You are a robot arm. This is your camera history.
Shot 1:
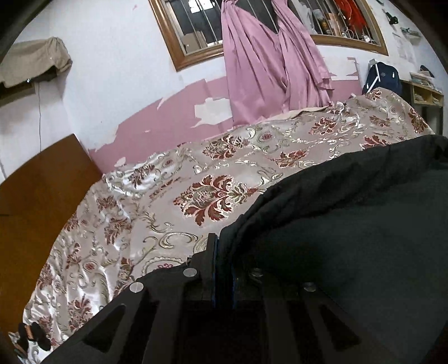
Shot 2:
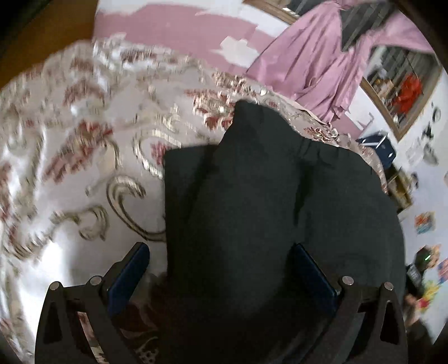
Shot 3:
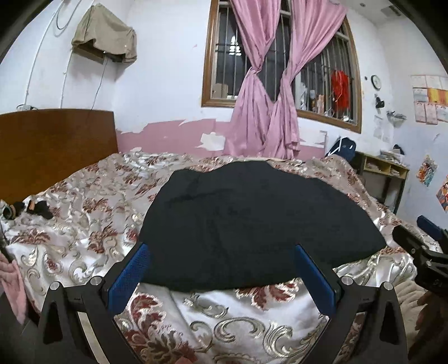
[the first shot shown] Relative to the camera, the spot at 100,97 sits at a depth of 0.80 m.
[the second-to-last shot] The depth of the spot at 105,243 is 0.09 m.
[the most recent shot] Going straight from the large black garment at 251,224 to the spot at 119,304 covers 0.24 m.
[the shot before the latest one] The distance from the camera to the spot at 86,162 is 0.17 m.
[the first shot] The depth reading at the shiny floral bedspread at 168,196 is 0.42 m.
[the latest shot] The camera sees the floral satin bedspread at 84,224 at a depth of 0.45 m.
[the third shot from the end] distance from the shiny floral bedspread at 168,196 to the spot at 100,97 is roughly 1.01 m
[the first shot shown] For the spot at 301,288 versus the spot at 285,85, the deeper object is the spot at 285,85.
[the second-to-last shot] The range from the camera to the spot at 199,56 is 0.73 m.
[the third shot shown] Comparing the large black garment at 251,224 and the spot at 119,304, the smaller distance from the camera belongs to the spot at 119,304.
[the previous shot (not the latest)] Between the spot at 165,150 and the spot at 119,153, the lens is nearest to the spot at 119,153.
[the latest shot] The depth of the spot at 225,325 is 0.21 m.
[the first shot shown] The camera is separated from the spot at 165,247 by 0.28 m.
